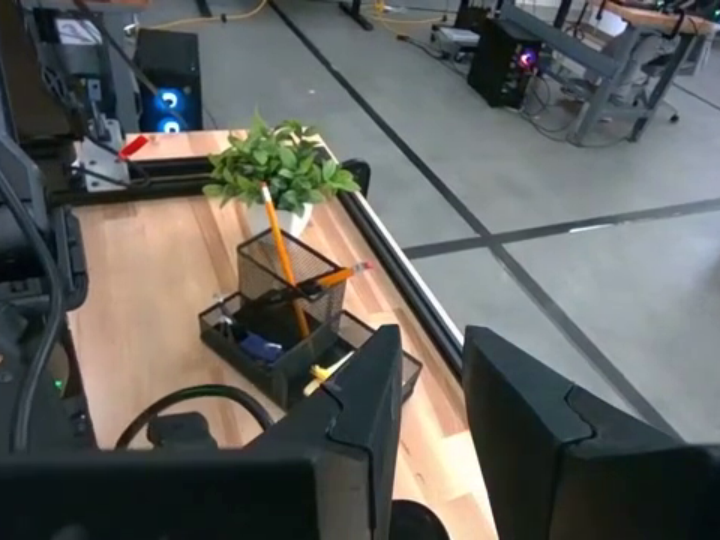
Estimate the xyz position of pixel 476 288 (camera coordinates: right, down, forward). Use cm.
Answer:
(46.2, 7.3, 191.1)

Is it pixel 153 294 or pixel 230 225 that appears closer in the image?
pixel 153 294

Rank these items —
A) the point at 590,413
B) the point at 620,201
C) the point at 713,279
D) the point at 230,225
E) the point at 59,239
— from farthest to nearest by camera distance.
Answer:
1. the point at 620,201
2. the point at 713,279
3. the point at 230,225
4. the point at 59,239
5. the point at 590,413

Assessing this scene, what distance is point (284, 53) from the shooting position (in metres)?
3.576

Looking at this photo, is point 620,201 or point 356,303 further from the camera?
point 620,201

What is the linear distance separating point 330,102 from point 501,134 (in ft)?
3.600

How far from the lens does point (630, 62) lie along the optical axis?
2813 millimetres

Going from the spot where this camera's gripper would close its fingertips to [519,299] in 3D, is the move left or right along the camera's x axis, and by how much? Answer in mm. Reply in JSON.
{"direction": "right", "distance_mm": 615}

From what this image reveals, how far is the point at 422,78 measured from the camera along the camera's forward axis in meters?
3.591

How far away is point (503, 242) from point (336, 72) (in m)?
1.970

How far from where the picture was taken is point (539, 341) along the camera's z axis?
1.733m

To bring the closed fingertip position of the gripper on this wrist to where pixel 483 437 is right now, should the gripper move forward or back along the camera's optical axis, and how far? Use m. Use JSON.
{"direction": "back", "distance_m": 0.019}

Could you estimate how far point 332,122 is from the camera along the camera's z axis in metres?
2.848

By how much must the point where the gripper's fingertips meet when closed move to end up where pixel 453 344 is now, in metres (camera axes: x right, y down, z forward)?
(0.087, 0.065, 0.435)

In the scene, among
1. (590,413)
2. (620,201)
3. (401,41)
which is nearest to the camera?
(590,413)

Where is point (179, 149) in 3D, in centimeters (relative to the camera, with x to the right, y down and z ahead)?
(-27.9, -18.8, 77.8)

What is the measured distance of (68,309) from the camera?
27.7 cm

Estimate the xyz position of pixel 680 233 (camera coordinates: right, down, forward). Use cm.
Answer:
(167.8, -19.3, 242.9)

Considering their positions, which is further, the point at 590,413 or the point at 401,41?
the point at 401,41

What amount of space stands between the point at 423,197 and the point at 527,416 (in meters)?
2.356

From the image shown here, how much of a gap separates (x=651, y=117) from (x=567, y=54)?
0.895 m

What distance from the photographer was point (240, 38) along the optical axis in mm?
3677

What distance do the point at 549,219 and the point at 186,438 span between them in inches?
90.59

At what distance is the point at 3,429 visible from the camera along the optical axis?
22.4 cm

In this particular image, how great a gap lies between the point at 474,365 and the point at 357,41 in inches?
172.48

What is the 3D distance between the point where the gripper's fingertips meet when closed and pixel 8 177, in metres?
0.274

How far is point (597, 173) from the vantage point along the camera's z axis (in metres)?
2.832
